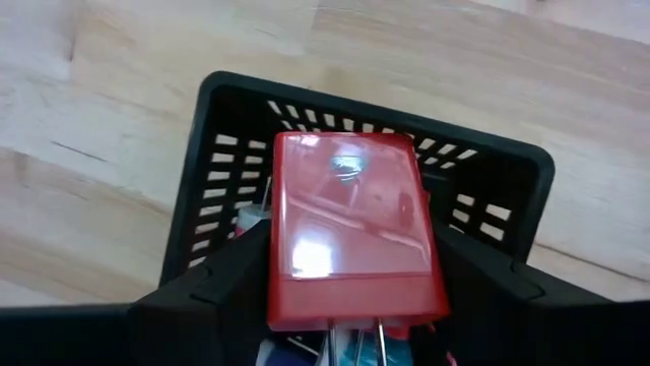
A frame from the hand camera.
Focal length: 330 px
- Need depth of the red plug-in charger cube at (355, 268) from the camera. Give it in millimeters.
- 87 millimeters
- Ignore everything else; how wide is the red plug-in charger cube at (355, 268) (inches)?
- 1.7 inches
